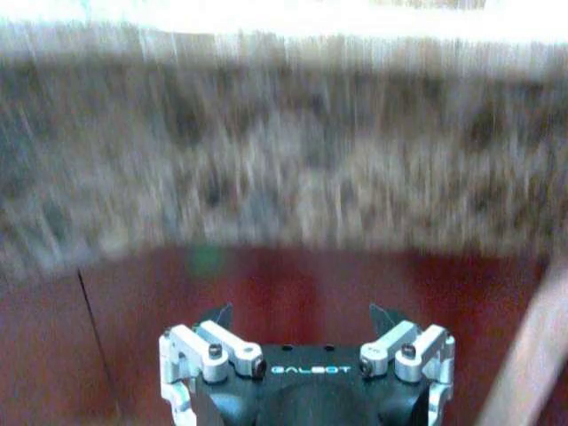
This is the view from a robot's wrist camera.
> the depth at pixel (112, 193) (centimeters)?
It's roughly 33.2cm from the lens.
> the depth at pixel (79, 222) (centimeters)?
It's roughly 33.0cm from the lens.
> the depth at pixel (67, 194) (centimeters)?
It's roughly 30.8cm from the lens.
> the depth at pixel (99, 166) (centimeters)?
It's roughly 31.2cm from the lens.
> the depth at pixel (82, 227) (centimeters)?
It's roughly 33.5cm from the lens.
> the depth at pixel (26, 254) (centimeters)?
It's roughly 31.6cm from the lens.
